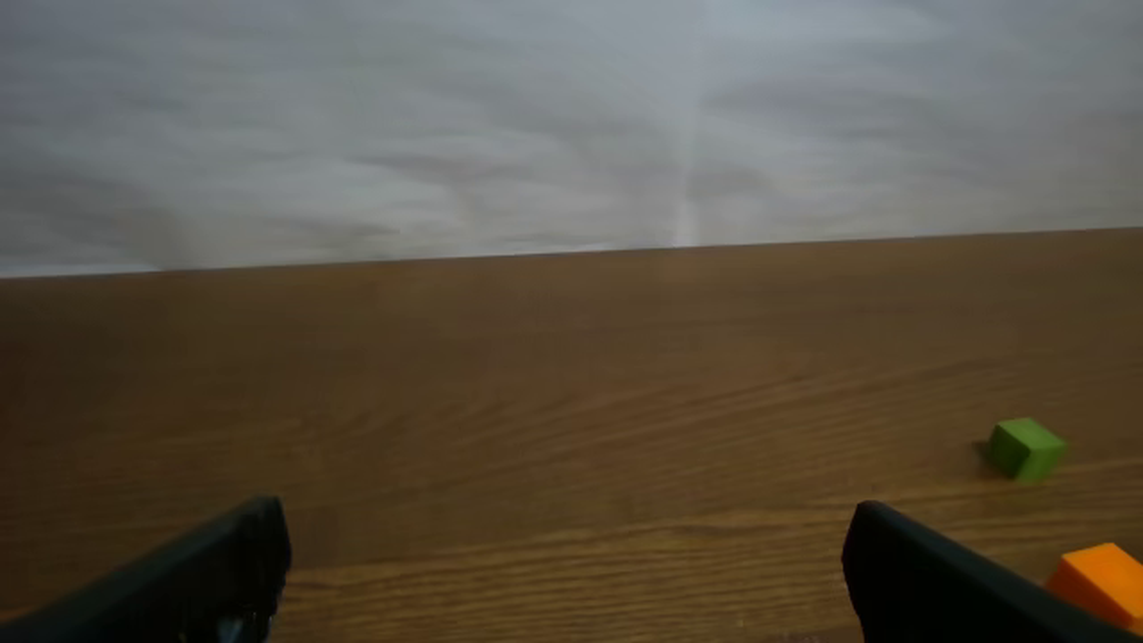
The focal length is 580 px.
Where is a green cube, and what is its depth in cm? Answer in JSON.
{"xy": [1026, 447], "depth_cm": 34.9}
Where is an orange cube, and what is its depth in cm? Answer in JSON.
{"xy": [1097, 579], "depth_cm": 20.6}
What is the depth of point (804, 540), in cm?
31.5
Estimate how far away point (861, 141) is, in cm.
64.5
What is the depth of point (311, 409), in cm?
40.3
